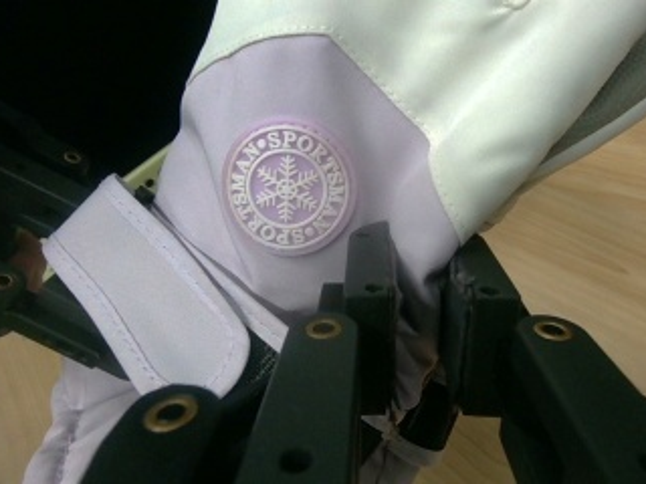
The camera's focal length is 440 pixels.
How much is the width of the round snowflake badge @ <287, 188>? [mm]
My estimate is 28 millimetres.
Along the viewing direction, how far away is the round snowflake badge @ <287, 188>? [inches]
It's roughly 3.7 inches from the lens.
